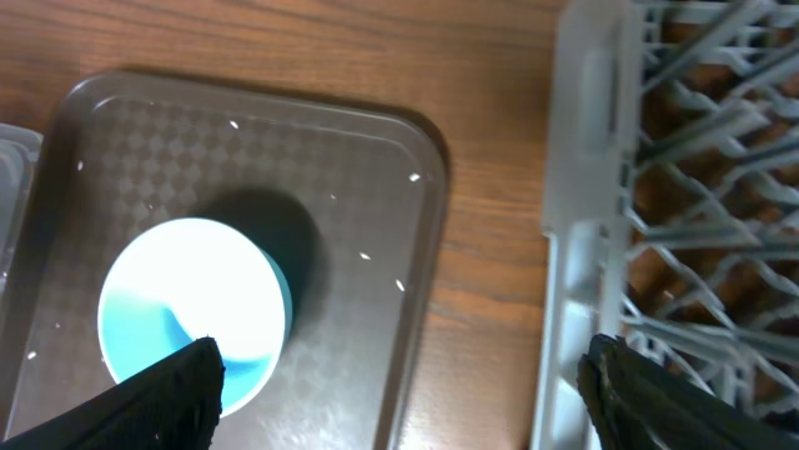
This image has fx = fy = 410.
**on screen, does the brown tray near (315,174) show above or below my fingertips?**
above

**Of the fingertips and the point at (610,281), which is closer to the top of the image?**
the point at (610,281)

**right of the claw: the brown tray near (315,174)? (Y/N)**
N

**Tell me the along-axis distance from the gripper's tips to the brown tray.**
0.204 metres

